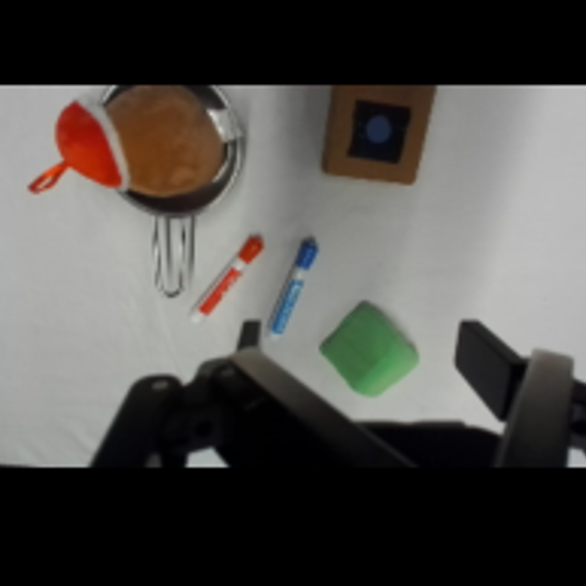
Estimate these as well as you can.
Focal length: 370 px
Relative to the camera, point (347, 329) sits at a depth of 42 cm.
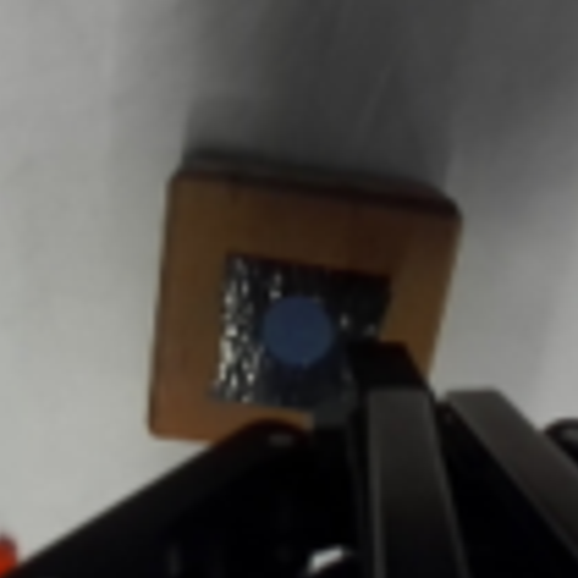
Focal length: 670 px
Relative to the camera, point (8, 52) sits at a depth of 21 cm.
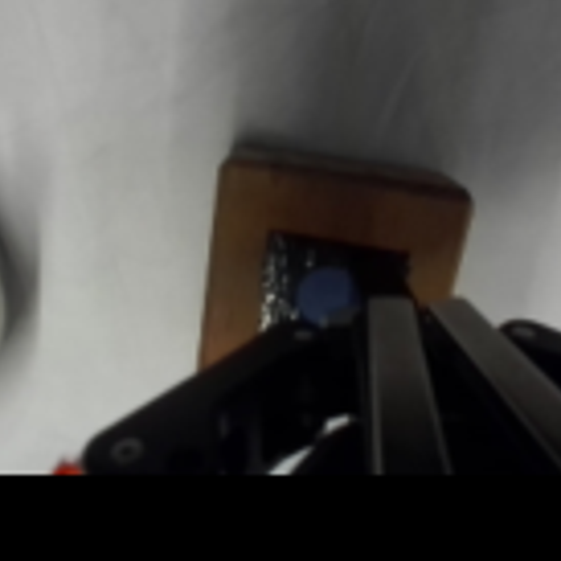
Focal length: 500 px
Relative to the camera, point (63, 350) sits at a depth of 23 cm.
